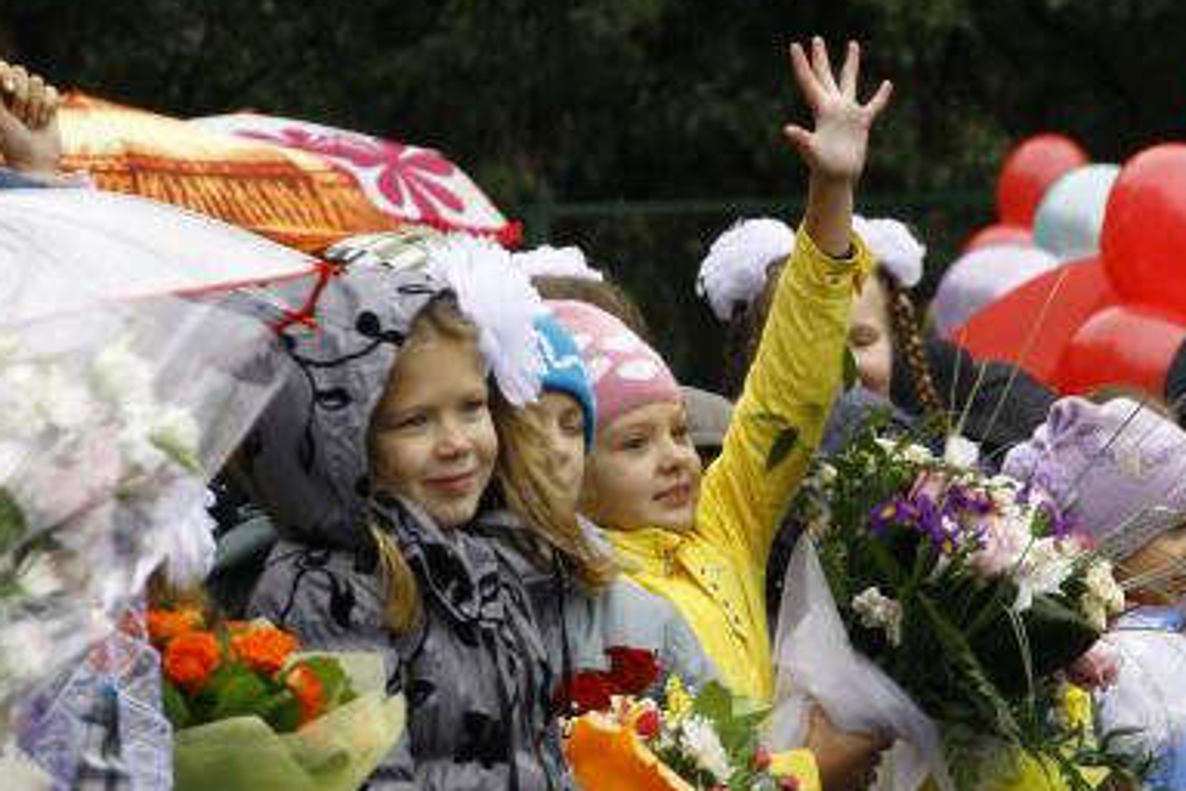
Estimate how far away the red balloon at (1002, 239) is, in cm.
1357.8
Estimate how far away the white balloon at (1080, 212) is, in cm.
1300.0
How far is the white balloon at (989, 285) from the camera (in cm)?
1286.7
